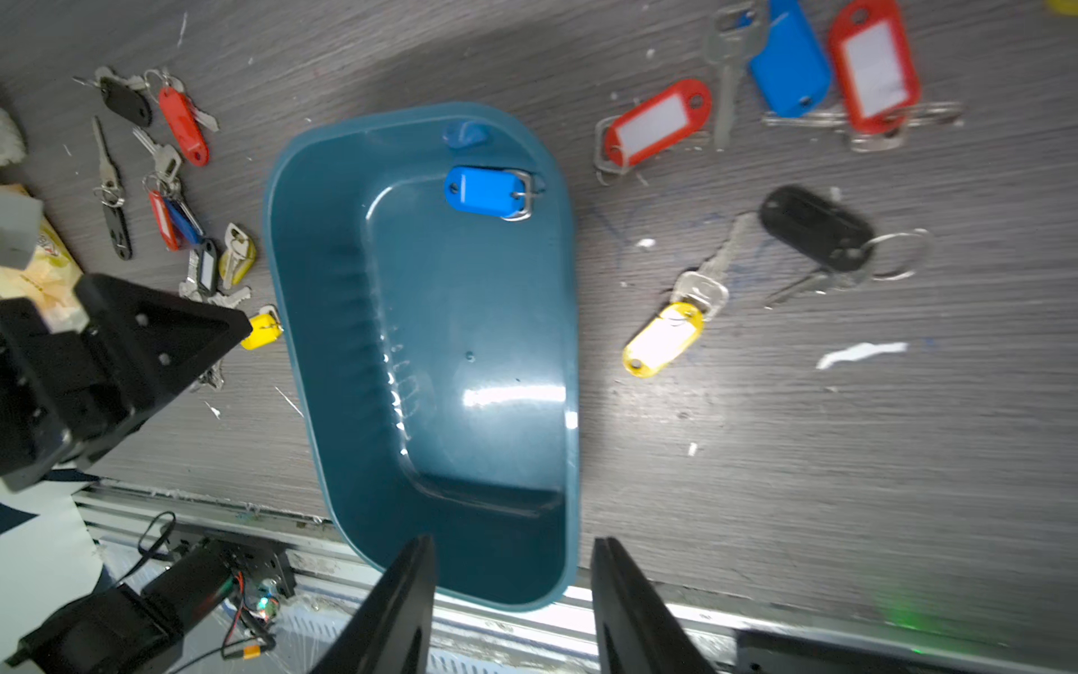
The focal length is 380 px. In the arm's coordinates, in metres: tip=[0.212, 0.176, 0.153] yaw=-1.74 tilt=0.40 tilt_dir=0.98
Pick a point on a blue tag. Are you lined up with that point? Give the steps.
Blue tag: pixel (484, 190)
Spot straight below the gripper: (613, 358)
Offset right in the picture: about -0.072 m
Offset up in the picture: about 0.087 m
Picture right, in the arm's axes = (cos(yaw), sin(yaw)) = (cos(-1.74), sin(-1.74)) = (-0.168, -0.986)
Picture up, in the arm's axes = (-sin(yaw), cos(yaw)) = (0.986, -0.168)
Move = offset right * picture right + offset up * picture up = -0.072 * (-0.168, -0.986) + 0.087 * (0.986, -0.168) = (0.098, 0.056) m
Target = tip + move = (0.212, 0.176) + (0.098, 0.056) = (0.310, 0.232) m
Distance to move = sqrt(0.098^2 + 0.056^2) = 0.113 m
Lined up (within 0.02 m)? 0.113 >= 0.02, so no
